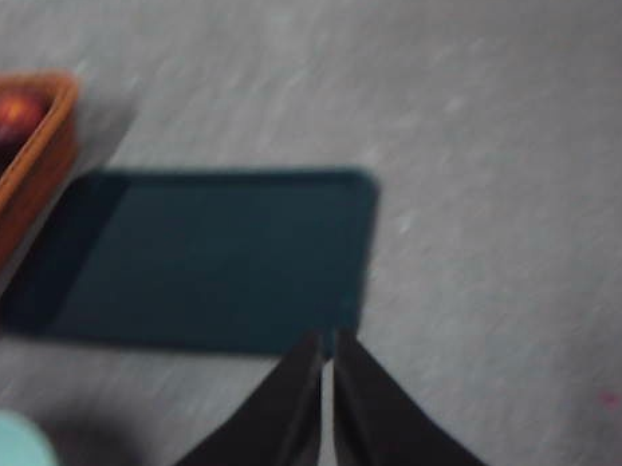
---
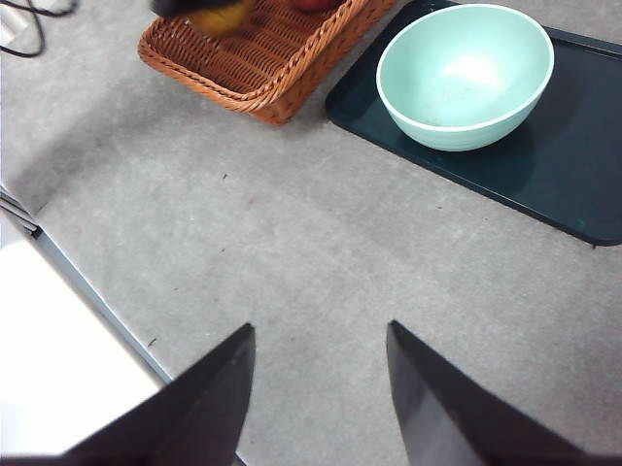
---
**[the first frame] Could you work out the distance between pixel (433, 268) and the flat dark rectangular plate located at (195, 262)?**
171 mm

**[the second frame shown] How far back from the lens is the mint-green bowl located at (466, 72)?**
366 mm

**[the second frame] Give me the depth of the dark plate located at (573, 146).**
321 mm

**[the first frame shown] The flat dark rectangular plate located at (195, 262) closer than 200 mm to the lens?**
no

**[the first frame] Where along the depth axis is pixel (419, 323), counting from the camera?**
377 mm

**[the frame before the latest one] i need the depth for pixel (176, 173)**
507 mm

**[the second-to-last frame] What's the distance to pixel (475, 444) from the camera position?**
326 mm

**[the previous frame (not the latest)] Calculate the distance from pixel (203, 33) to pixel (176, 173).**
225 mm

